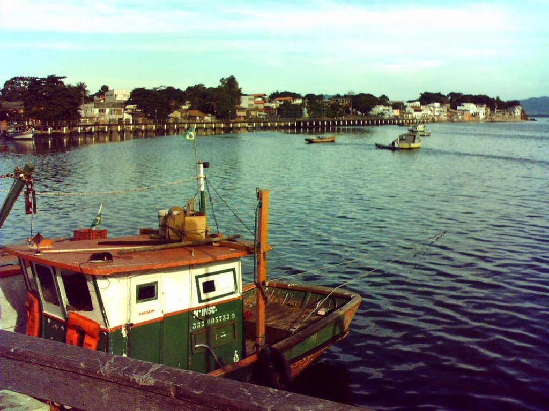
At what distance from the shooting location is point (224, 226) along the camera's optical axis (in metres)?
32.3

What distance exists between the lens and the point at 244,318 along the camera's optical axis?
13422 mm

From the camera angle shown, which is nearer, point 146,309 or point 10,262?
point 146,309

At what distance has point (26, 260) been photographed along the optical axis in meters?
11.8

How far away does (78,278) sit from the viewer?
35.3 feet

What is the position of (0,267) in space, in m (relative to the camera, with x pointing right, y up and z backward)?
(-6.57, -1.49, -13.92)

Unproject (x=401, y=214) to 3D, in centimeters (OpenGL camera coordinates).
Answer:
(799, -59, -3653)

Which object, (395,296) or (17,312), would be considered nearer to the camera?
(17,312)

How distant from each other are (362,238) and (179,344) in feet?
61.3

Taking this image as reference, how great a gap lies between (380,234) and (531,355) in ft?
48.7

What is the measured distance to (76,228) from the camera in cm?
3234

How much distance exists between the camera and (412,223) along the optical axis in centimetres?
3353

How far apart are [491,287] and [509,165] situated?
54.9m

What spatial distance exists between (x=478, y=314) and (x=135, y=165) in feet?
183

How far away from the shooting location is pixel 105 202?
4053 cm

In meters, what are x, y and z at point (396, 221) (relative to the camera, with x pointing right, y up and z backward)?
(7.18, -0.96, -34.12)

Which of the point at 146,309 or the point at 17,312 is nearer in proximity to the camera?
the point at 146,309

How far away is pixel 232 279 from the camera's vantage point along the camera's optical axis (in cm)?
1278

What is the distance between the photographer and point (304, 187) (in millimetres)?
50062

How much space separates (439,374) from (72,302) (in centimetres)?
947

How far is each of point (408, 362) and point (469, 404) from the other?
2359 millimetres

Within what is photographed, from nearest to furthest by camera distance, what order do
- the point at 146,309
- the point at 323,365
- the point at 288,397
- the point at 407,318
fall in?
the point at 288,397, the point at 146,309, the point at 323,365, the point at 407,318

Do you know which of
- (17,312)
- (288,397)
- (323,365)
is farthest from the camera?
(323,365)
